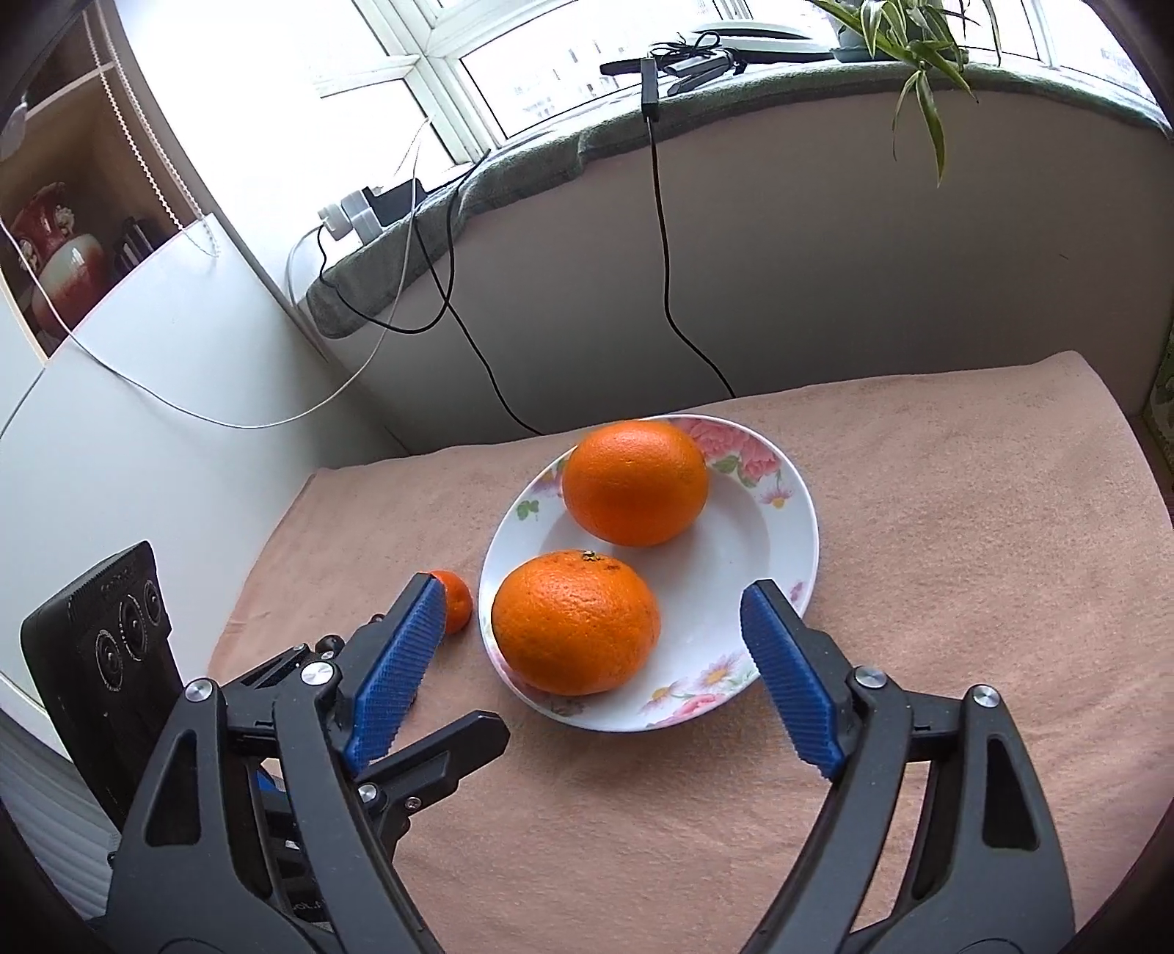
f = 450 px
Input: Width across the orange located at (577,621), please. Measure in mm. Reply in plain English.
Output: The orange located at (577,621) is roughly 69 mm across.
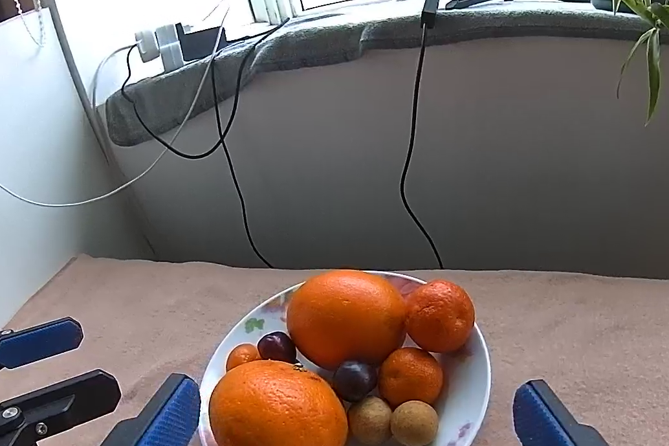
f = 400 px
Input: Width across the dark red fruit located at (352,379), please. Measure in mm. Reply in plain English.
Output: The dark red fruit located at (352,379) is roughly 24 mm across.
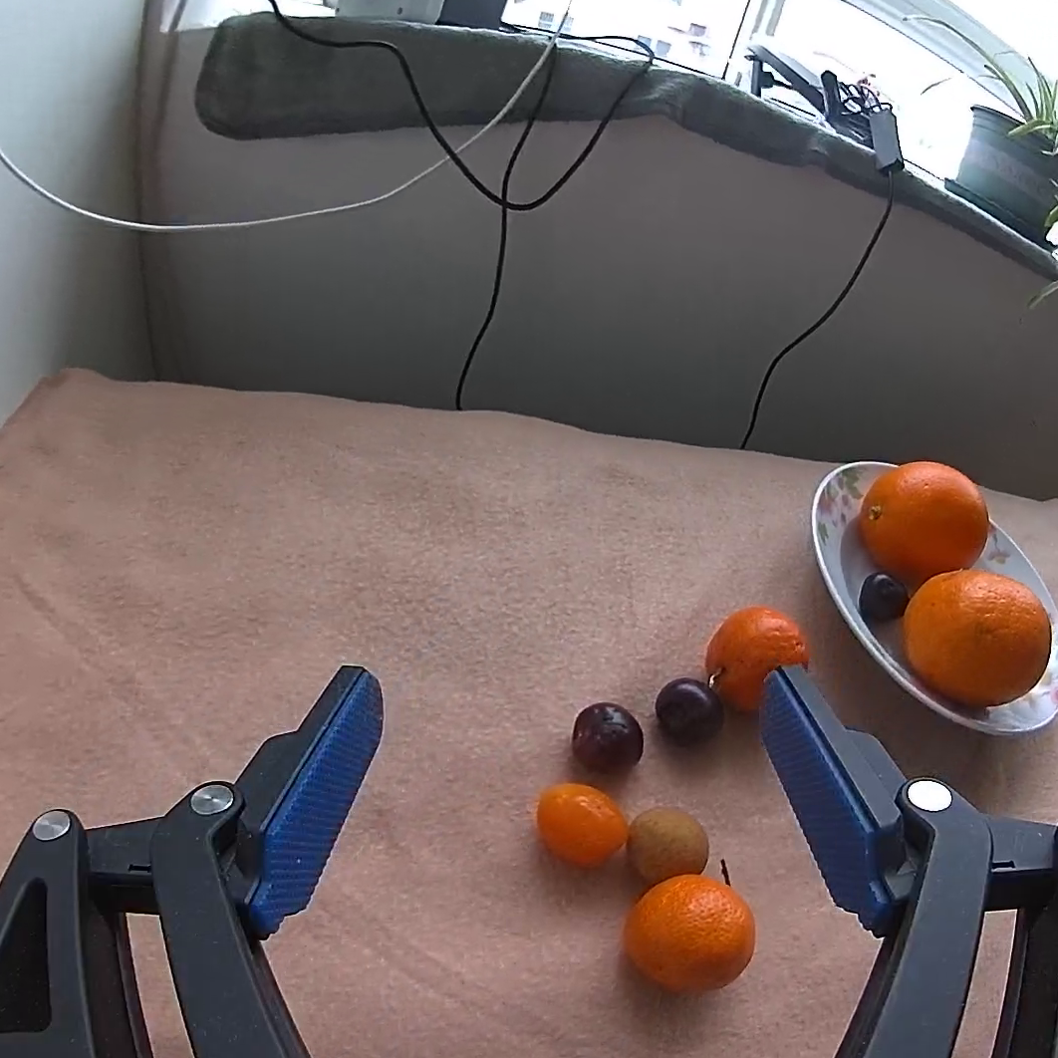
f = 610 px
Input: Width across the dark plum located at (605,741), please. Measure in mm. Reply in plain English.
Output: The dark plum located at (605,741) is roughly 23 mm across.
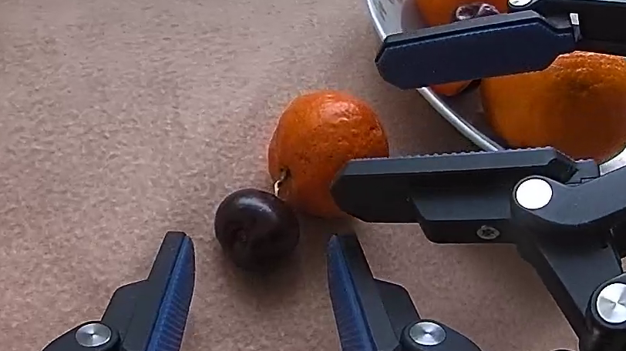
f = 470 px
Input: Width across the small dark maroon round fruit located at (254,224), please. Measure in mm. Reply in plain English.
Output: The small dark maroon round fruit located at (254,224) is roughly 23 mm across.
